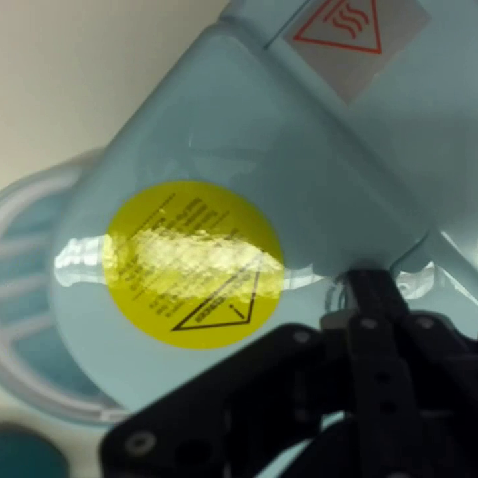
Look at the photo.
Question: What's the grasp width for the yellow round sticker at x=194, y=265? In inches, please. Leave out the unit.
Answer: 2.6

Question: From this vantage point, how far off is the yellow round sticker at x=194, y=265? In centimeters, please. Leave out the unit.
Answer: 17.2

